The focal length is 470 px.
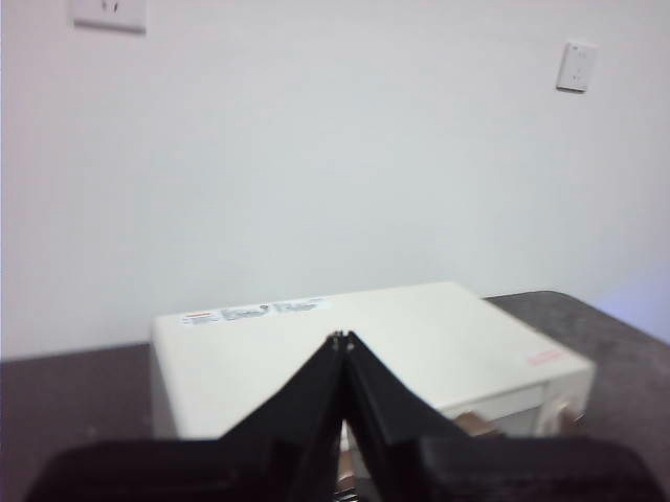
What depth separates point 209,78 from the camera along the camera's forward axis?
682 mm

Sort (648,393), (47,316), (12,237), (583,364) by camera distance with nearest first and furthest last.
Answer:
(583,364) → (12,237) → (47,316) → (648,393)

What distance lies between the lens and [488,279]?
3.494ft

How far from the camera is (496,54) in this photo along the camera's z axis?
2.852 ft

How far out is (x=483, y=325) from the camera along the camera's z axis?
500 mm

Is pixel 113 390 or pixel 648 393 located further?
pixel 648 393

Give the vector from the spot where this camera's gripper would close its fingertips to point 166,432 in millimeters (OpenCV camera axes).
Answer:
(-141, 114, 256)

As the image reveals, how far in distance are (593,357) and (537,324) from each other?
126 millimetres

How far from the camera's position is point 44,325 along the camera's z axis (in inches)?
27.76

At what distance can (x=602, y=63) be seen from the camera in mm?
981

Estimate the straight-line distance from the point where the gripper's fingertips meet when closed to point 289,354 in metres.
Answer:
0.300

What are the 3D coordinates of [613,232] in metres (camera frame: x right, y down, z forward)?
(0.673, -0.047, 1.187)

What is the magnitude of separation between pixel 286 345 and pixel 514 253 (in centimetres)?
78.1

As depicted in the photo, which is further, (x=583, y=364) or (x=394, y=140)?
(x=394, y=140)

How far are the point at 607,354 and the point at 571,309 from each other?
0.191 m

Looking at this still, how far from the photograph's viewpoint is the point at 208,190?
73.5 cm

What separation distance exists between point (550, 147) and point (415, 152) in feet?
1.093

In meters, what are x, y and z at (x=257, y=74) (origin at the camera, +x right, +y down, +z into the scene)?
(-0.127, -0.263, 0.707)

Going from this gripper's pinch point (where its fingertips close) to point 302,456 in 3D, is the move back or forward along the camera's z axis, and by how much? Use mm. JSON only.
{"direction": "back", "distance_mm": 50}

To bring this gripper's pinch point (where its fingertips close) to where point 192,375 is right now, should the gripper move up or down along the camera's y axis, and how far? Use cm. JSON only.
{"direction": "down", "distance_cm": 6.7}

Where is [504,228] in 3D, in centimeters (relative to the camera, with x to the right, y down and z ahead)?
(34.9, -5.0, 103.0)

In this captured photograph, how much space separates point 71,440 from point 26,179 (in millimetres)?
339

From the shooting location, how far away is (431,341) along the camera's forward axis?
458 mm

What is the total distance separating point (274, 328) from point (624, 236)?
1.087 m

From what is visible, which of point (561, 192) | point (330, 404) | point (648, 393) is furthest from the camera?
point (561, 192)

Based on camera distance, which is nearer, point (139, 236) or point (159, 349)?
point (159, 349)

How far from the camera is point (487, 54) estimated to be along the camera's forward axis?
861 mm
